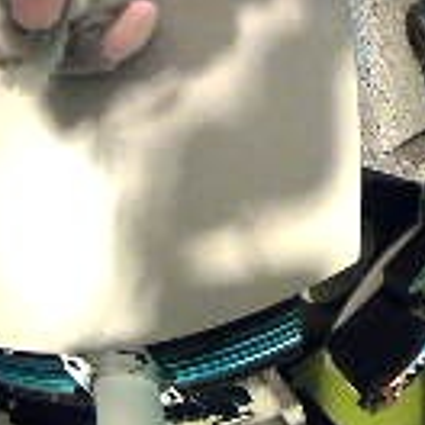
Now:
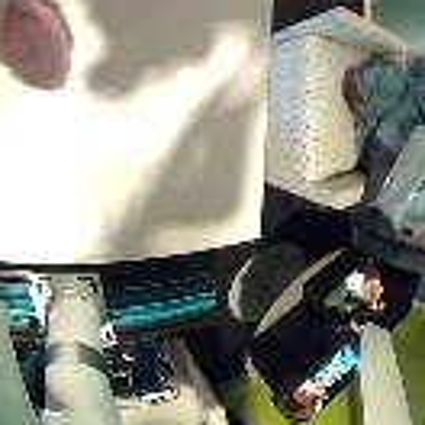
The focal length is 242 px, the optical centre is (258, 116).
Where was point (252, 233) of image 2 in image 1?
[351, 257]
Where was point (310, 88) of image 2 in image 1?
[372, 36]
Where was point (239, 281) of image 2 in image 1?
hidden
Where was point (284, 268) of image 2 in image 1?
hidden
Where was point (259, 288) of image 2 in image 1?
hidden
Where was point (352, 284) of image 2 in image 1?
out of view
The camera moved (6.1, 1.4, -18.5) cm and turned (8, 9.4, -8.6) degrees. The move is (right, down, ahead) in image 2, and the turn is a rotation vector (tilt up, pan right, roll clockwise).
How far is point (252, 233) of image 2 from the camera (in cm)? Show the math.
Same point in image 1: (351, 257)
Lens distortion: too large to triangulate
Estimated depth ≈ 46.6 cm
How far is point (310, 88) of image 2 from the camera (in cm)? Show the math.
Same point in image 1: (372, 36)
Lens distortion: too large to triangulate
Estimated depth ≈ 100.4 cm
